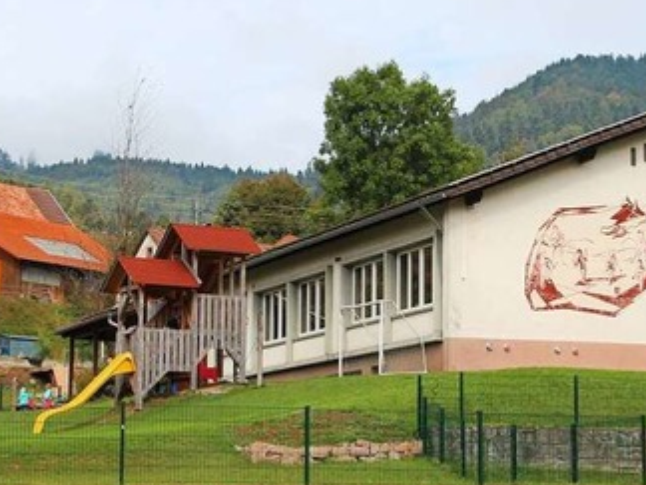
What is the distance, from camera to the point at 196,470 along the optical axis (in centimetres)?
2346

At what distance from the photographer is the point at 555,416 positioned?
84.3 feet

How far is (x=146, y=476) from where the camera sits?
75.0 feet

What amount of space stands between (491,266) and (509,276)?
491mm

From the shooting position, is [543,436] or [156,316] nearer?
[543,436]

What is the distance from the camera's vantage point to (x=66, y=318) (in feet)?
249

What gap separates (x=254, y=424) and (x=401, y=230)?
1157 cm

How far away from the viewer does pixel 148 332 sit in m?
37.1

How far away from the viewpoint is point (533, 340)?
114ft

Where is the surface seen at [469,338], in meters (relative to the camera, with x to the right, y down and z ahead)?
(3.38, 2.21, 34.25)

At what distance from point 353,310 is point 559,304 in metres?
6.43

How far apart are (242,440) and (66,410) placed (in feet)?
38.2

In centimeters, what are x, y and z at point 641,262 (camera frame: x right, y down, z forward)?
(768, 48, 3592)

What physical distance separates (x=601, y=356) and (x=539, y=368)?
2.77 m

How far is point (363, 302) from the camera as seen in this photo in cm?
3935

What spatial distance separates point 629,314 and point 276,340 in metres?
12.5

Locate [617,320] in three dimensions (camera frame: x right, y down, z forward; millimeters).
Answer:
(7018, 1856, 35465)

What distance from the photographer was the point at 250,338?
151 ft

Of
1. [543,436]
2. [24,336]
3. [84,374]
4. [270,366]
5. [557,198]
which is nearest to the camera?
[543,436]

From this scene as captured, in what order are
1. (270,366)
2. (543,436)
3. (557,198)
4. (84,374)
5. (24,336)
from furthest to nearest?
1. (24,336)
2. (84,374)
3. (270,366)
4. (557,198)
5. (543,436)

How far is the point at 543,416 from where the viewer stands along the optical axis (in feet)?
86.1

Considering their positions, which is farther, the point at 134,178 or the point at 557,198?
the point at 134,178

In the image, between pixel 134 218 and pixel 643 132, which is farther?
pixel 134 218
